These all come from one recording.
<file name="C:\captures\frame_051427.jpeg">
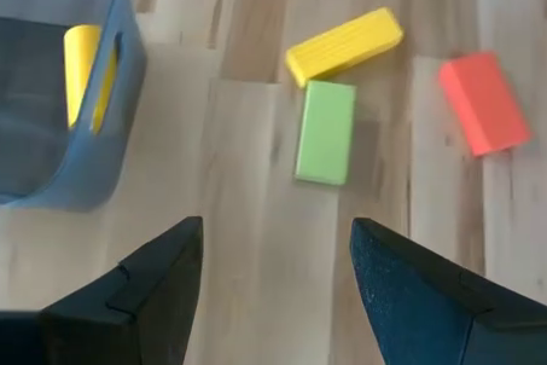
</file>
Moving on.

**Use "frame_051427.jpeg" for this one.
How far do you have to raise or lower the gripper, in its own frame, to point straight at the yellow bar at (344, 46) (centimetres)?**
Up 4.4 cm

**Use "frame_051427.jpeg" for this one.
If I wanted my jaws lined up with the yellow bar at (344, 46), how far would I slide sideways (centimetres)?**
Right 5.0 cm

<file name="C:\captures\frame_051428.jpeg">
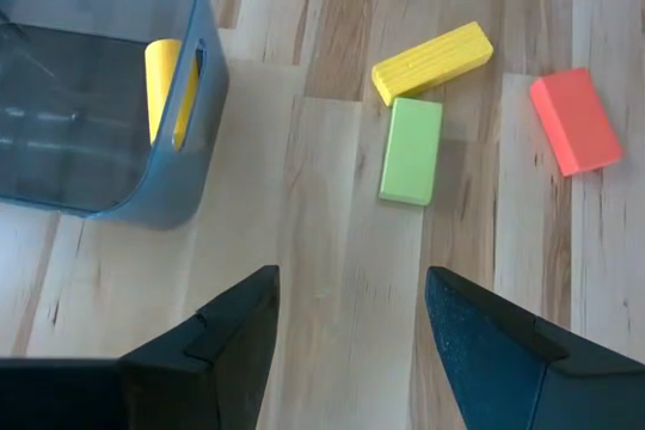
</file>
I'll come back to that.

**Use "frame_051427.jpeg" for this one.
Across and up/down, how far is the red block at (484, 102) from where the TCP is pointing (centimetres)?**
Right 13.2 cm, up 1.3 cm

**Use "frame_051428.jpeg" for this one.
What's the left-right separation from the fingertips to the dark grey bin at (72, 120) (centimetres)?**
Left 17.4 cm

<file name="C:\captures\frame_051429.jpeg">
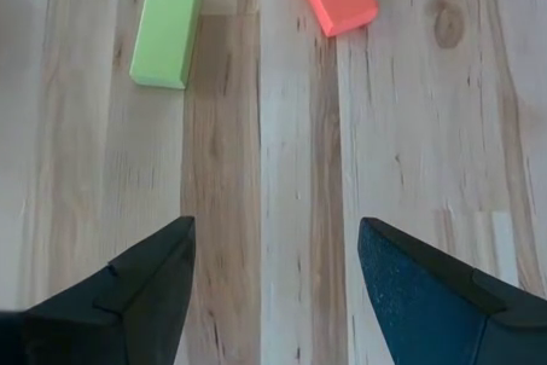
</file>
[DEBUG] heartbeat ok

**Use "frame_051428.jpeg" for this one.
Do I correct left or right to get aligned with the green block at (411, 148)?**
Right

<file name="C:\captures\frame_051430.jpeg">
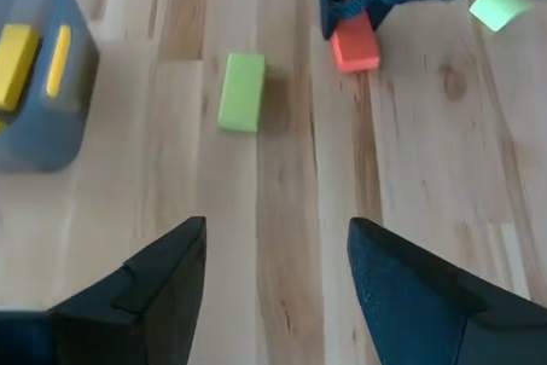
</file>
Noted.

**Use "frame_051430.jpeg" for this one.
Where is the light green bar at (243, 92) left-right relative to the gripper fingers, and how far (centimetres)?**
Left 1.4 cm

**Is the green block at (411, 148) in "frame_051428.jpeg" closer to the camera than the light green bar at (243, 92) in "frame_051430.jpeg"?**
Yes

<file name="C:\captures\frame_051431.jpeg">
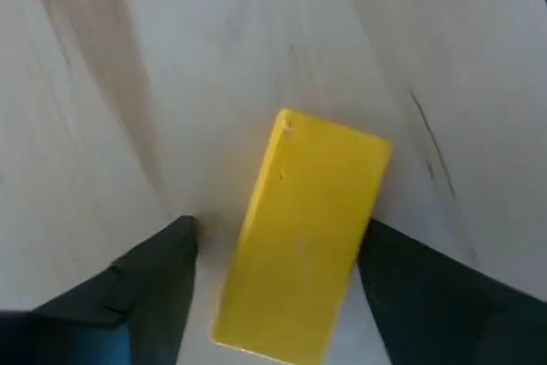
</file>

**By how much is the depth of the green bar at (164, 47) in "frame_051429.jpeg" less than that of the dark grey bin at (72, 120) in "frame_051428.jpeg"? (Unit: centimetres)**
3.3 cm

